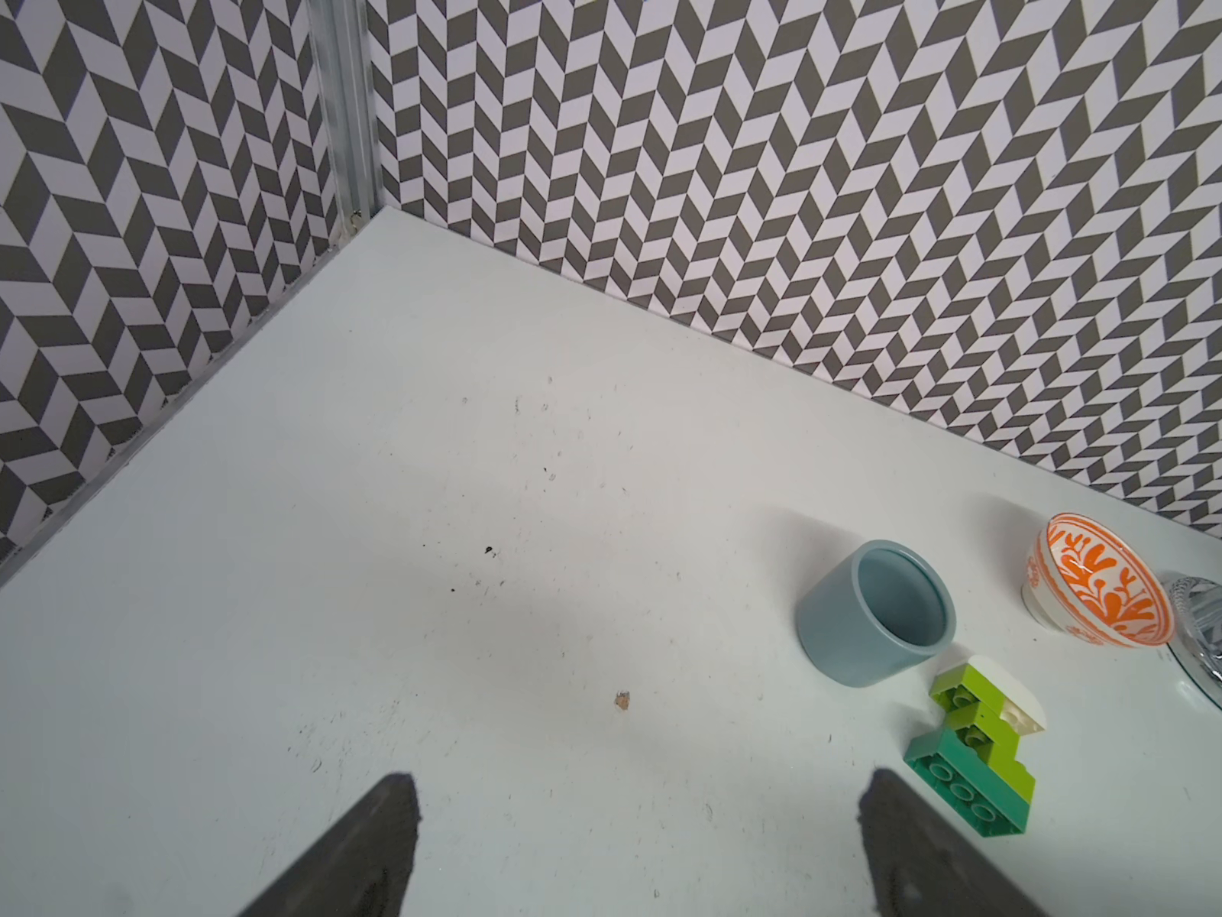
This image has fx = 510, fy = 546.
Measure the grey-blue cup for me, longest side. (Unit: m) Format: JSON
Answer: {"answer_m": 0.100}
